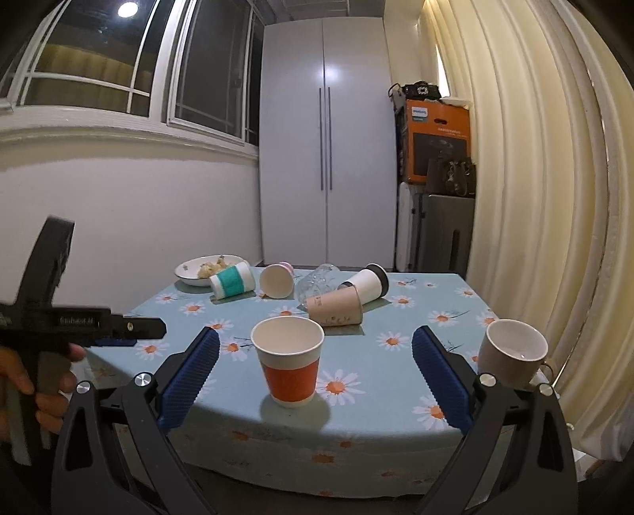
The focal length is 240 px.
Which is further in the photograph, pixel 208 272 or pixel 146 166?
pixel 146 166

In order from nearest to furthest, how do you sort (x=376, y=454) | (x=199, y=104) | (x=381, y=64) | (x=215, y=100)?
(x=376, y=454) → (x=199, y=104) → (x=215, y=100) → (x=381, y=64)

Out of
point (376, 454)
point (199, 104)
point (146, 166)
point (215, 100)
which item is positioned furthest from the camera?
point (215, 100)

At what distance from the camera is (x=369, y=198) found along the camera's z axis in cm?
163.8

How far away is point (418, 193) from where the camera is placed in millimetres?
1270

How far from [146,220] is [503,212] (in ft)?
5.093

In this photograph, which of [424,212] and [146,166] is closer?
[146,166]

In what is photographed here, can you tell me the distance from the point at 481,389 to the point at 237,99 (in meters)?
1.826

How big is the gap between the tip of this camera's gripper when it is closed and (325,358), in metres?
0.227

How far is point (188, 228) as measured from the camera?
1.010 meters

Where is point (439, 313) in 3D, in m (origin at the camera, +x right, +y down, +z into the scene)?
(0.248, 0.100, 0.429)

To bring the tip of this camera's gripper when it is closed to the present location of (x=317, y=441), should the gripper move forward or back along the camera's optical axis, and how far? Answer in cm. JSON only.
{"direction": "forward", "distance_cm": 8.2}

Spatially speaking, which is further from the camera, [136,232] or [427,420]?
[136,232]

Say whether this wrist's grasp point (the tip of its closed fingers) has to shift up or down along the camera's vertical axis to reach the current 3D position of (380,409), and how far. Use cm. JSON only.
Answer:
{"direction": "down", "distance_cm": 13.0}

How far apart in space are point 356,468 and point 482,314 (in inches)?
14.85

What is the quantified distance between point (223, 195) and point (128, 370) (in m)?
1.208

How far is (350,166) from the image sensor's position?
5.229 ft

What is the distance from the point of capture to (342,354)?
13.33 inches

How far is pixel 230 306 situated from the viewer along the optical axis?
485mm

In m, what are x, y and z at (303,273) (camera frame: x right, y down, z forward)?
(-0.028, 0.028, 0.666)

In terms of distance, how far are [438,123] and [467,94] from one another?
1.103 ft

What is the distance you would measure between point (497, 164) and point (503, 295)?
654mm

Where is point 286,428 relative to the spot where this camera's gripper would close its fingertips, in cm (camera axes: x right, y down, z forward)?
(-3.0, 13.9, 8.6)

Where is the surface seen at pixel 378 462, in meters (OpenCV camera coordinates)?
(0.078, 0.240, 0.212)

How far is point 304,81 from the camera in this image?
1440mm

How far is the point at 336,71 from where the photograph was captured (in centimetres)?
137.8

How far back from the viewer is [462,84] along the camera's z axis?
1059 mm
